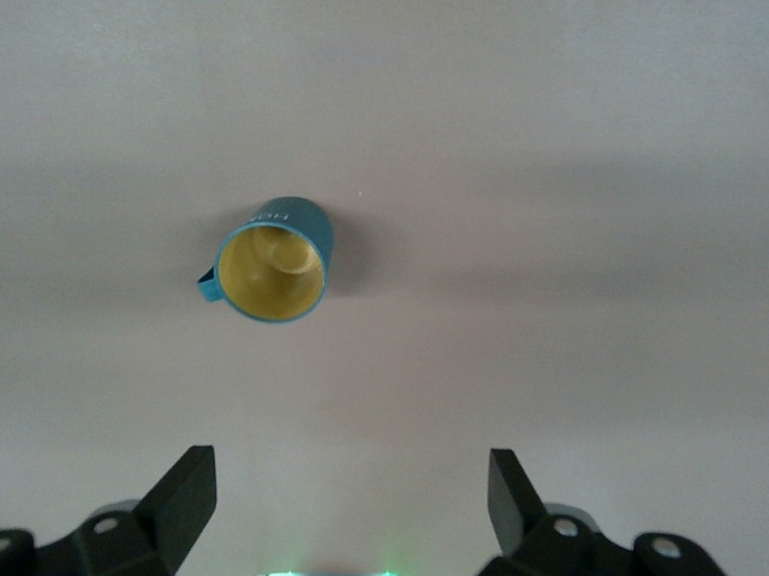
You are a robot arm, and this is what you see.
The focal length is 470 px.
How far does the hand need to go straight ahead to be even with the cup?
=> Something like 278mm.
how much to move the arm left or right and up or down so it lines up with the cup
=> Roughly 98mm left and 44mm up.
